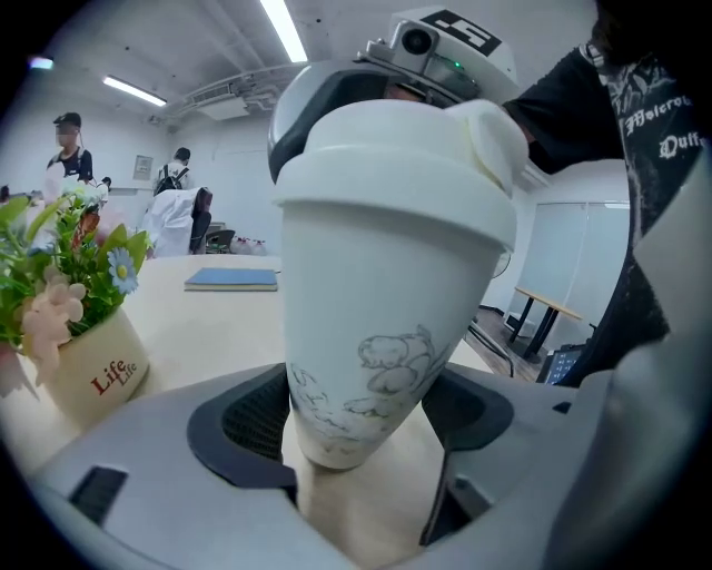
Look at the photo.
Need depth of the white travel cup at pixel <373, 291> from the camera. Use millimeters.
around 33 mm

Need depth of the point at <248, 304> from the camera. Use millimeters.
around 297 mm

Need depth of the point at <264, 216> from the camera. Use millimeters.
around 2715 mm

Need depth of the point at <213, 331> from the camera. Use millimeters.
around 203 mm

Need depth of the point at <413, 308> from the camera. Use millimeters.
around 33 mm

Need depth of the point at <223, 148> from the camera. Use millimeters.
around 2313 mm

